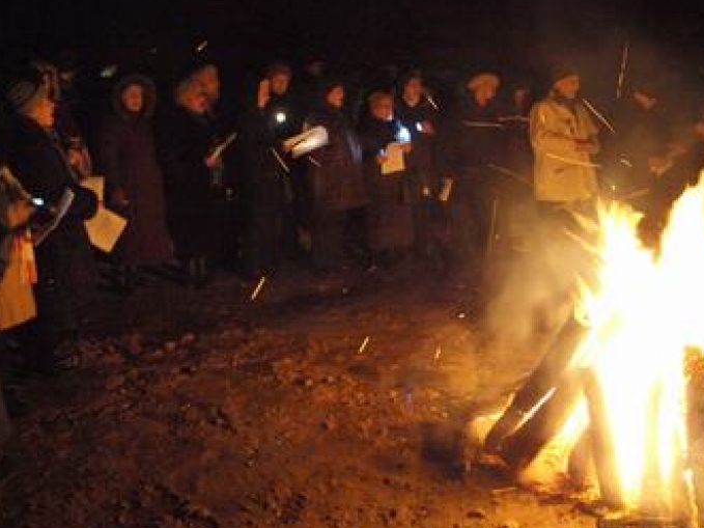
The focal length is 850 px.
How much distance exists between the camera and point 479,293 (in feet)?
29.8

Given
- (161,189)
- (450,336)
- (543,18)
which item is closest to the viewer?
(450,336)

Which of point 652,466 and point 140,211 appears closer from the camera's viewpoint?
point 652,466

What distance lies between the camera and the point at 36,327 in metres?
6.95

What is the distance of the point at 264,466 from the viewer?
17.9 feet

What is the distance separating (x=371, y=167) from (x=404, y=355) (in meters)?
3.29

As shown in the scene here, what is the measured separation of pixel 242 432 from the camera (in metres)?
5.94

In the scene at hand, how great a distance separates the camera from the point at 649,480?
16.2 ft

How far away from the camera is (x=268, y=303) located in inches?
353

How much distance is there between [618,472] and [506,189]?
5.63m

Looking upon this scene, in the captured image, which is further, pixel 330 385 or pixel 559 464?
pixel 330 385

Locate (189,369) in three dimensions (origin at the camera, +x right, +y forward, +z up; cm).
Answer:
(-134, 706, -87)

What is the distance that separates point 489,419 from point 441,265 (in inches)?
174

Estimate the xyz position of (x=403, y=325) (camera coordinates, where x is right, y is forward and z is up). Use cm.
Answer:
(50, 819, -59)

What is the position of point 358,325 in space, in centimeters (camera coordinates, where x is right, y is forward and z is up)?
(6, 820, -59)

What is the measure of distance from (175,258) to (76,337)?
240 centimetres

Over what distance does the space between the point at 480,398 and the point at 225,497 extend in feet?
7.33

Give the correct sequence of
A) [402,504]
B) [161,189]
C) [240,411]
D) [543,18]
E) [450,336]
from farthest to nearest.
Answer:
[543,18] > [161,189] > [450,336] > [240,411] > [402,504]

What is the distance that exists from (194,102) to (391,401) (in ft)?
15.1

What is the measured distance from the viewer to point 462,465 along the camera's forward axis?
5.36 meters

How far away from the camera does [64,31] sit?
14.3 metres

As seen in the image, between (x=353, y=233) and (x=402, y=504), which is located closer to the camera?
(x=402, y=504)

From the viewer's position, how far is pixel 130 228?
30.2ft
